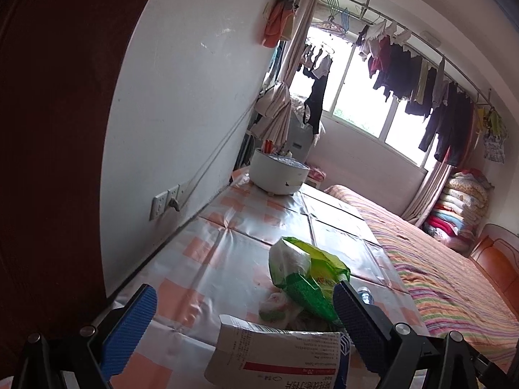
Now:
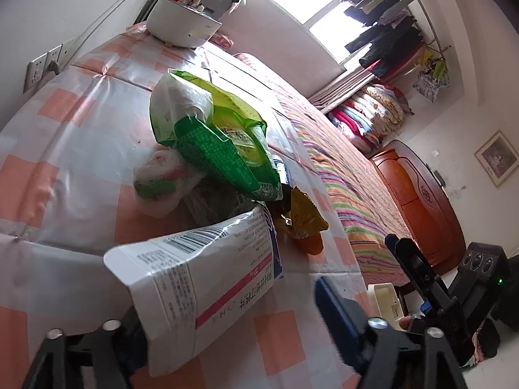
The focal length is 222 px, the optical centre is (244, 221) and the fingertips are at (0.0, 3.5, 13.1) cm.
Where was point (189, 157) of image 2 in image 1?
[294, 297]
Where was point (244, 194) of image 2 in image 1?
[330, 320]
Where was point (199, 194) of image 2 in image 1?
[300, 320]
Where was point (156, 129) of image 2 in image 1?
[273, 275]
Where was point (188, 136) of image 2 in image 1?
[293, 285]
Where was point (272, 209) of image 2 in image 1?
[351, 338]
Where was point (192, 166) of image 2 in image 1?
[295, 302]
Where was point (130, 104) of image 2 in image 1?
[250, 255]
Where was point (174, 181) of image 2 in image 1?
[284, 312]
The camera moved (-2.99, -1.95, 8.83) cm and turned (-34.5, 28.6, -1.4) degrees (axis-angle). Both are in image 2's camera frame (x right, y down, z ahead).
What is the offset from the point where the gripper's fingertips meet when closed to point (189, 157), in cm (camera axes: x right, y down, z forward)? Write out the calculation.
Same point in image 1: (294, 297)
Lens distortion: too large to triangulate
Depth ≈ 14.0 cm
Right of the camera ≈ -3.6 cm
Down from the camera ≈ -4.3 cm
Offset = (right, down, depth) - fingertips = (-3.6, -4.3, 14.0) - (0.0, 3.5, 13.1) = (-3.6, -7.8, 0.9) cm
Would closing now pinch that exact spot? no
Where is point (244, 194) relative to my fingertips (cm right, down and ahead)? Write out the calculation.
Same point in image 1: (330, 320)
Lens distortion: too large to triangulate
Depth ≈ 16.5 cm
Right of the camera = (x - centre x) · depth / focal length = (244 - 244) · 16.5 / 222 = 0.0 cm
Down from the camera = (y - centre y) · depth / focal length = (194 - 221) · 16.5 / 222 = -2.0 cm
Offset = (right, down, depth) - fingertips = (0.0, -2.0, 16.5) - (0.0, 3.5, 13.1) = (0.0, -5.5, 3.4) cm
Would closing now pinch that exact spot? no
